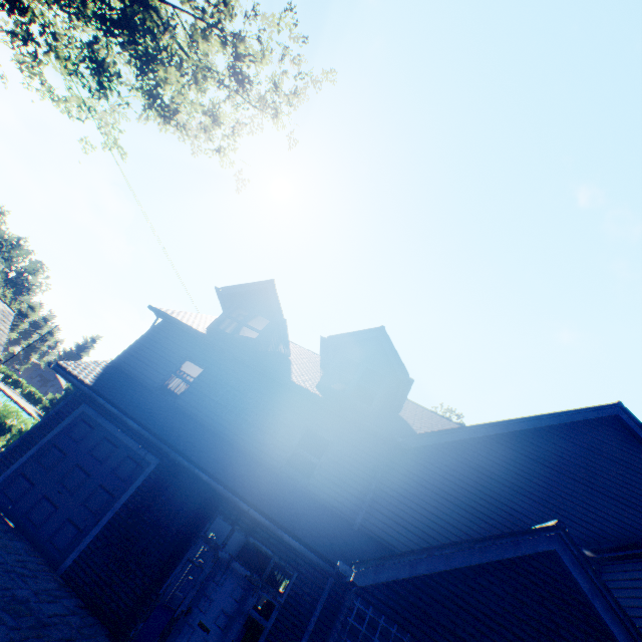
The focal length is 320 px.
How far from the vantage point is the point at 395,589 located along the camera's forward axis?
544 centimetres

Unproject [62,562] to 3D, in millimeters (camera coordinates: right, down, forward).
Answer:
(-6217, 5807, 7727)

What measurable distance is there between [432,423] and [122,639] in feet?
36.1

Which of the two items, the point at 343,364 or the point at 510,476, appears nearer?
the point at 510,476

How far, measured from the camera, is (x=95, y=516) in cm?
834

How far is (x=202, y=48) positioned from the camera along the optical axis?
9430 millimetres

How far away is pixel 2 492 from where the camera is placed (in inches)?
343

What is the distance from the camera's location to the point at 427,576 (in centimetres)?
555

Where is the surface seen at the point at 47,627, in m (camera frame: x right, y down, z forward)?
(-4.83, 5.42, 5.68)

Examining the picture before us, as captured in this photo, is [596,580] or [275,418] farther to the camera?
[275,418]

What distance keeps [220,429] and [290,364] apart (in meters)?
3.80

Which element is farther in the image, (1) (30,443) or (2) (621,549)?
(1) (30,443)

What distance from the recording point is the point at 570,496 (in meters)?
8.59

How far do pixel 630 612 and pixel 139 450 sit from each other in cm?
1202

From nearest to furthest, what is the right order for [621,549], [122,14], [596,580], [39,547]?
[596,580] < [621,549] < [39,547] < [122,14]

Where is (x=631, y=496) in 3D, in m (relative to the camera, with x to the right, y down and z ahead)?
(8.30, 4.68, 8.59)

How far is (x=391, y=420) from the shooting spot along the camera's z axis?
10.8m

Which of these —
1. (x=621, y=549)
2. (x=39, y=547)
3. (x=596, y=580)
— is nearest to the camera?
(x=596, y=580)

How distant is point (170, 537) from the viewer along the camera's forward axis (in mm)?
7980

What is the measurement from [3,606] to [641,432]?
49.8 ft

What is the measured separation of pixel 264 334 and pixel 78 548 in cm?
778

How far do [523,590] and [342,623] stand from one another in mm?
3099

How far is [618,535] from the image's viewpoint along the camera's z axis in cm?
802
